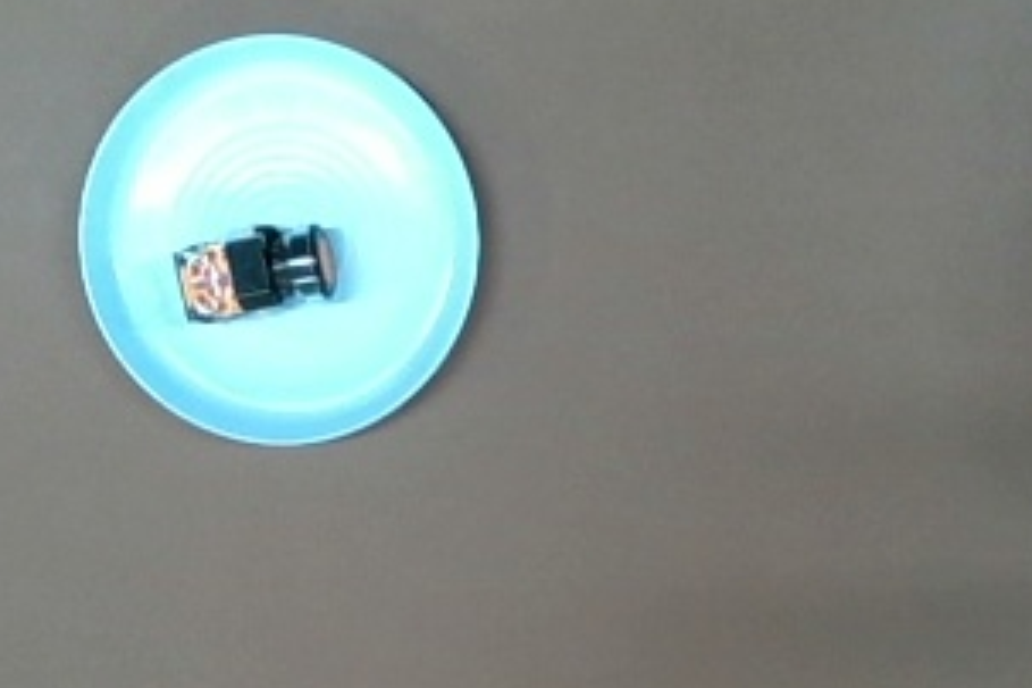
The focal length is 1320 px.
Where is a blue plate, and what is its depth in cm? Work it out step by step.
Position in the image: (291, 131)
Edge pixels: (279, 35), (279, 444)
Size in pixels = 444 − 35 = 409 px
Actual size ≈ 18.5 cm
Depth = focal length × actual size / size in pixels = 1320 × 18.5 / 409 = 59.7 cm
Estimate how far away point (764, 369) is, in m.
0.618
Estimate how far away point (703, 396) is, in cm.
62.2
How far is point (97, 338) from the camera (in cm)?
63.4
